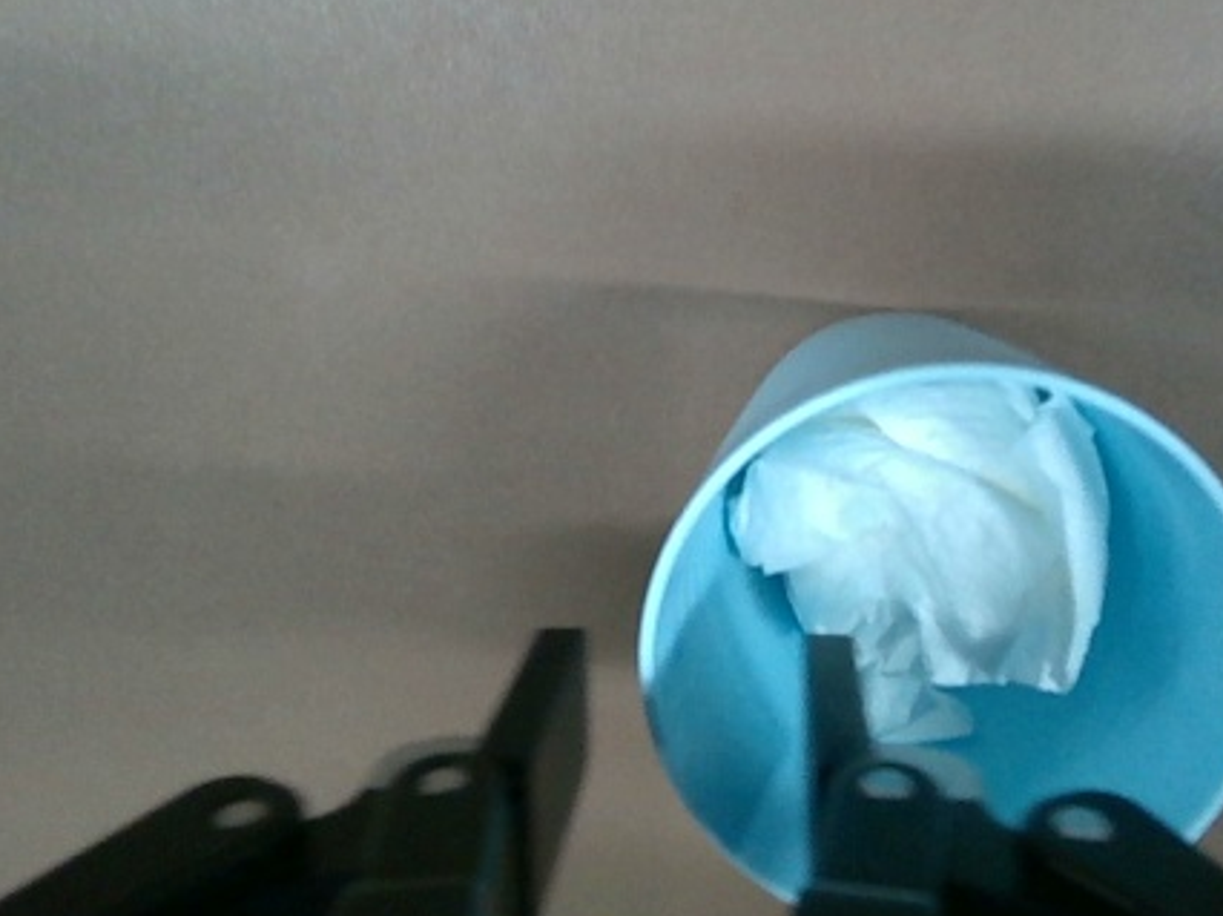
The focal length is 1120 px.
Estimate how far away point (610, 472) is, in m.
0.211
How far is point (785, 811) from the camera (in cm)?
15.3
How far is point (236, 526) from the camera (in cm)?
21.4
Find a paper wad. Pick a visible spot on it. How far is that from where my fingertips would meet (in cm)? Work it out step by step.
Where the fingertips would meet: pixel (691, 737), depth ≈ 16.4 cm
Paper wad: pixel (940, 532), depth ≈ 17.6 cm
Forward = object depth - fingertip depth = 17.6 - 16.4 = 1.2 cm
Right of the fingertips ≈ 3.9 cm
Down from the fingertips ≈ -2.8 cm
Distance = √(forward² + right² + down²) = √(1.2² + 3.9² + (-2.8)²) = 4.9 cm
